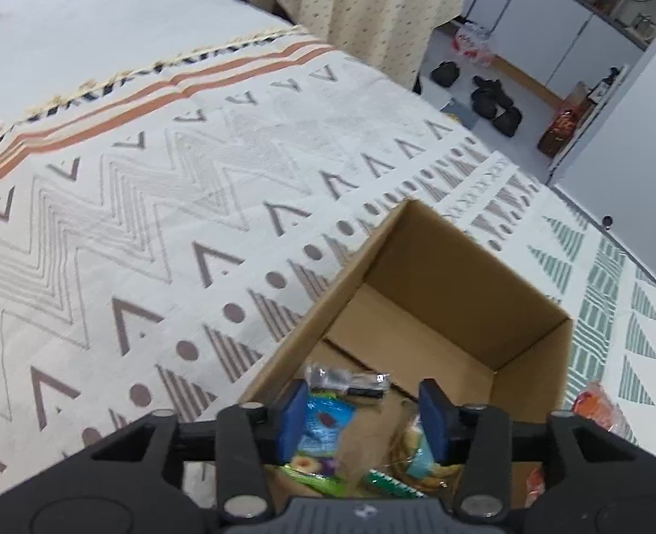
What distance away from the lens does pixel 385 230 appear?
9.85 inches

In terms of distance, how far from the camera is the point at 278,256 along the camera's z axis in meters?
0.33

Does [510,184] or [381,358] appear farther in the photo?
[510,184]

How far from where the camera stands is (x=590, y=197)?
1302 mm

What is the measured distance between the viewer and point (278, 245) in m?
0.34

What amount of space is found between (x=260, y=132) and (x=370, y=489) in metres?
0.38

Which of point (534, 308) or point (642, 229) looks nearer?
point (534, 308)

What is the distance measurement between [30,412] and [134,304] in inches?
4.47

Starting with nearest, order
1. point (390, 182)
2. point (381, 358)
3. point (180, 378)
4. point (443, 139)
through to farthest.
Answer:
point (180, 378), point (381, 358), point (390, 182), point (443, 139)

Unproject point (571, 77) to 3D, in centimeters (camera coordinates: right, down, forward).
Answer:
(147.7, -121.6, 197.2)

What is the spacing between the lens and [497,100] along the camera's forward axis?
171.2 cm

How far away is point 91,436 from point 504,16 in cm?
280.4

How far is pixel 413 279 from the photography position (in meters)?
0.30

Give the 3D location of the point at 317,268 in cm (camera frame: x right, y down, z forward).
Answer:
(-0.9, 0.1, 33.6)

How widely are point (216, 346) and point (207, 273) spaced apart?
0.06m

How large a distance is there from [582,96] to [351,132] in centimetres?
177.0

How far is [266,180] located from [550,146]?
1683mm

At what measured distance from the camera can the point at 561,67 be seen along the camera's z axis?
1980 millimetres

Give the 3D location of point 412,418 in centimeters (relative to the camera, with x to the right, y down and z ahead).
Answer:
(5.4, 9.9, 24.6)

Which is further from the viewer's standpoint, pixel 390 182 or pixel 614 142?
pixel 614 142

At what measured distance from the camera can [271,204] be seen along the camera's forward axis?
0.37 m

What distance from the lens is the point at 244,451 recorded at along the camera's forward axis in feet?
0.25

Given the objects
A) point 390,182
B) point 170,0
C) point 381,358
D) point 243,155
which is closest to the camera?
point 381,358
